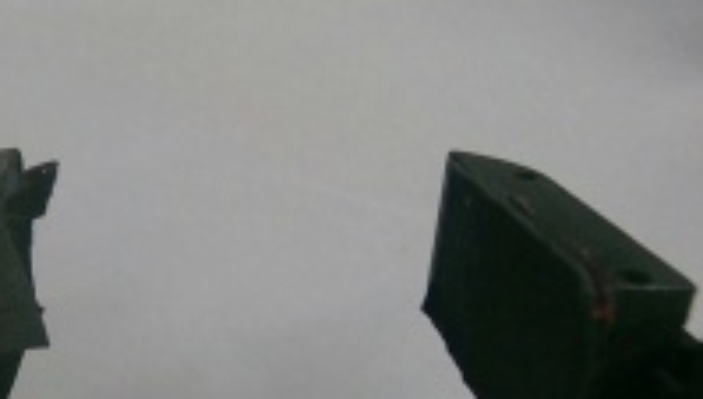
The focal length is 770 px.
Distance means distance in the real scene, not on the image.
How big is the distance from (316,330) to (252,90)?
8.2 cm

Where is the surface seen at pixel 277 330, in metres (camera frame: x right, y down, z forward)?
(-0.016, 0.028, 0.162)

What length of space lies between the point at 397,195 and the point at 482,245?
9.9 centimetres

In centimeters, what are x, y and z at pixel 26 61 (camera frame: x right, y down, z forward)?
(-9.0, -3.9, 20.3)

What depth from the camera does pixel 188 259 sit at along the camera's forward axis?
169mm

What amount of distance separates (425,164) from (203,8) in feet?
0.288

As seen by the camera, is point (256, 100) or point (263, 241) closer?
point (263, 241)

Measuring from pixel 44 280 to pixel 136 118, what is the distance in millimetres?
59

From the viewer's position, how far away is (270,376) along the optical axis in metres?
0.153

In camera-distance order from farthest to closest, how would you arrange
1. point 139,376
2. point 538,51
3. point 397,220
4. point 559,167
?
point 538,51
point 559,167
point 397,220
point 139,376

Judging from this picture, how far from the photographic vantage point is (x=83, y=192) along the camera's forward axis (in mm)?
175

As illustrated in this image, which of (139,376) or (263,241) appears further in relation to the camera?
(263,241)

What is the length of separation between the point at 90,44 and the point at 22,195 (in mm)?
129

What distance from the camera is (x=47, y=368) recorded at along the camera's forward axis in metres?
0.140

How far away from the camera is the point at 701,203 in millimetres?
229

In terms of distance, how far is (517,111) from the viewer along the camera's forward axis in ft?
0.790

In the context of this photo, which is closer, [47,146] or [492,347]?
[492,347]

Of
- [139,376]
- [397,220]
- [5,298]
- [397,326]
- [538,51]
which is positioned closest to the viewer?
[5,298]

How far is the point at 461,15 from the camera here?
0.894 feet

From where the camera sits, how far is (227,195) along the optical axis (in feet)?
0.611

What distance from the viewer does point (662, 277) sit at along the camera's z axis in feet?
0.280

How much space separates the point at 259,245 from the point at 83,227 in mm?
41

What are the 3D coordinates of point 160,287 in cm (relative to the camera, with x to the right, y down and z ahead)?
(-4.1, 1.9, 16.1)
